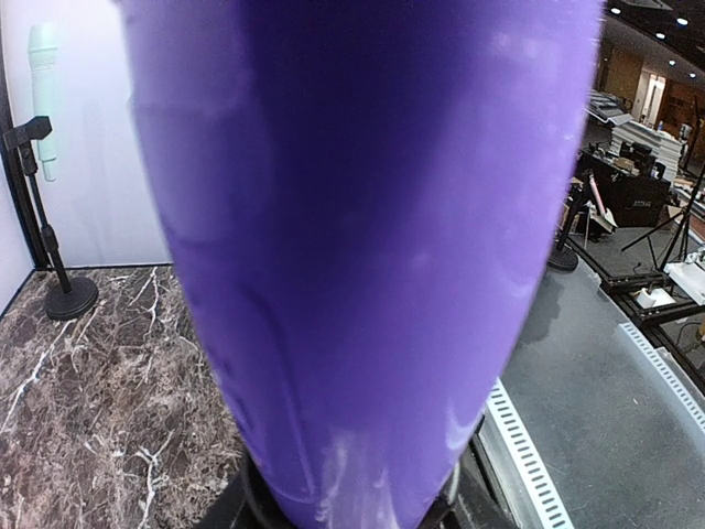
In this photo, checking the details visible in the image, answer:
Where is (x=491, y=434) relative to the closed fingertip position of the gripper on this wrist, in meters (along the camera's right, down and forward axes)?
(0.183, 0.156, 0.323)

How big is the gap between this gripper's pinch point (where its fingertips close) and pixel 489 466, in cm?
38.0

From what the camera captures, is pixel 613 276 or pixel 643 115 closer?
pixel 613 276

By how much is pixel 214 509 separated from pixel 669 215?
4495 mm

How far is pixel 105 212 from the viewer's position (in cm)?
66.2

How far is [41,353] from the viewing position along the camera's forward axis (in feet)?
1.475

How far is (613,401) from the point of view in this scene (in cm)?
45.0

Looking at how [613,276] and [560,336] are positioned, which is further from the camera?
[613,276]

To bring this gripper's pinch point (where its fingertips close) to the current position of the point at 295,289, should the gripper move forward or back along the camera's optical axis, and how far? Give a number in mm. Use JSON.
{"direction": "back", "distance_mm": 52}

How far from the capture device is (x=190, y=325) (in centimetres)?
54.3

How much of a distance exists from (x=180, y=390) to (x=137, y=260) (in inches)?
16.32

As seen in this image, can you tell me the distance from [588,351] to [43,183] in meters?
1.082

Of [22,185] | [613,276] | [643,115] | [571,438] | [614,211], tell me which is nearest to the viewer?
[571,438]

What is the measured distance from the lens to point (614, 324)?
1.966 ft

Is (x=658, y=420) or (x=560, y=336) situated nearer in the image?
(x=658, y=420)

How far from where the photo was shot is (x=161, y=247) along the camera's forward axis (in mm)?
733

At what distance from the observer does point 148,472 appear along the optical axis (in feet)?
1.120

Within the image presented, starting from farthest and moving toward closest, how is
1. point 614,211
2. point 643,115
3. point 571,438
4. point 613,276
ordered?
point 643,115 → point 614,211 → point 613,276 → point 571,438

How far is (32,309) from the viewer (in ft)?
1.717

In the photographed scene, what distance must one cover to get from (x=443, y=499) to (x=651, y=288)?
944 millimetres

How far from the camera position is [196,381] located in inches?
18.10

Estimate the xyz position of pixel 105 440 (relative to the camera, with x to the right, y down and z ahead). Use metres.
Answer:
(-0.288, 0.210, 0.362)

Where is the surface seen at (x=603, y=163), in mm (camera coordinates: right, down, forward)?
(2445, -966, 2893)

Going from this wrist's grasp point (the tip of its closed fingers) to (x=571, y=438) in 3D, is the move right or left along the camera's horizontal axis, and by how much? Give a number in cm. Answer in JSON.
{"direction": "right", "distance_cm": 30.0}

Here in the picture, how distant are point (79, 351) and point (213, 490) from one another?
55.2 cm

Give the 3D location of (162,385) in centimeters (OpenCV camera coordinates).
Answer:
(-24.0, 15.7, 44.7)
